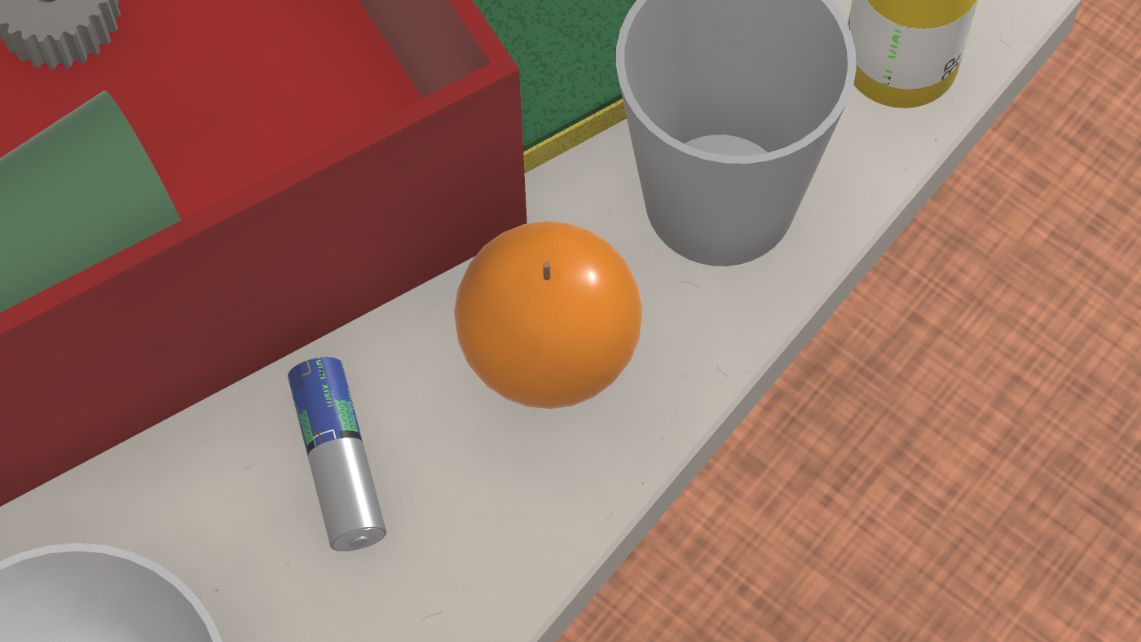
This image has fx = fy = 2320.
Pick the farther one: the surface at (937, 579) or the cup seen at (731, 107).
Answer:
It's the surface at (937, 579).
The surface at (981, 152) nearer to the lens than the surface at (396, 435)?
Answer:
nope
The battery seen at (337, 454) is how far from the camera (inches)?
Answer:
The battery seen at (337, 454) sits about 33.2 inches away.
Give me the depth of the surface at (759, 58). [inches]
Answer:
Looks like 34.4 inches.
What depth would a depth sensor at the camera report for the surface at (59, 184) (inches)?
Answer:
That's 32.7 inches.
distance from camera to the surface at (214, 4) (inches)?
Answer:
37.3 inches or so.
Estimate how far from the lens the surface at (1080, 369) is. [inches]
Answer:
Maybe 62.7 inches.
